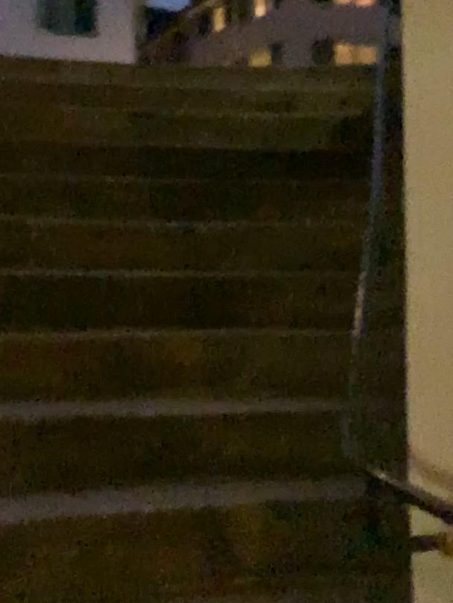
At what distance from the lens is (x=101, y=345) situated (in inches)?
130

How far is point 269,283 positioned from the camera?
3.76m

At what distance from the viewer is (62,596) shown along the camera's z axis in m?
2.37

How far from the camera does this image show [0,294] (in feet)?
11.4

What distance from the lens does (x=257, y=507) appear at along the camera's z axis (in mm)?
2738

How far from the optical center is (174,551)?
256 centimetres

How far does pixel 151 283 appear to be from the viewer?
12.1 ft

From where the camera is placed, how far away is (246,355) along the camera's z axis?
3342 millimetres
